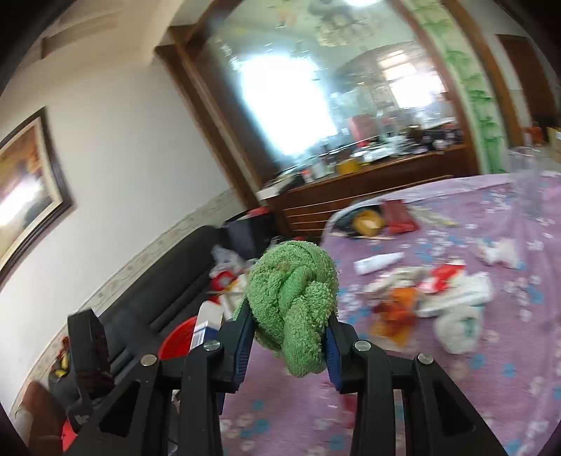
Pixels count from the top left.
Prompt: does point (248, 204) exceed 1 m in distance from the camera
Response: yes

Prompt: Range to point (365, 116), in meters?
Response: Roughly 0.857 m from the viewpoint.

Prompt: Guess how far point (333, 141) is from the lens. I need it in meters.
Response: Somewhere near 1.043 m.

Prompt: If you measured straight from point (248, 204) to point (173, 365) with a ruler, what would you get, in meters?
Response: The distance is about 1.595 m.

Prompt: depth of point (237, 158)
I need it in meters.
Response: I'd say 1.523 m.

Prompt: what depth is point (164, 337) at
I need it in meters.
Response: Estimated at 1.025 m.

